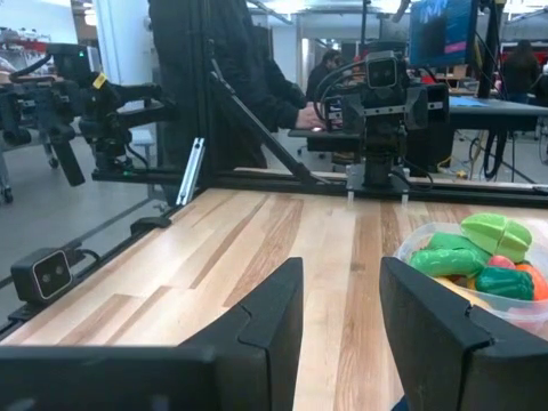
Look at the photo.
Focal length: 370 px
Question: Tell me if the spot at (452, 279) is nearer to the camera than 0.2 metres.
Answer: No.

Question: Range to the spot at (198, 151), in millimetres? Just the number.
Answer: 777

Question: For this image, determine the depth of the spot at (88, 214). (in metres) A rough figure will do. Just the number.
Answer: 3.09

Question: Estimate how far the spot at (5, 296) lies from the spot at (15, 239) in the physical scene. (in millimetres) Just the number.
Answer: 808

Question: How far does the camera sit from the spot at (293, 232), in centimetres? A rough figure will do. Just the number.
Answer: 60

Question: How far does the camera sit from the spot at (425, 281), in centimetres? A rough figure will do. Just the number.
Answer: 8

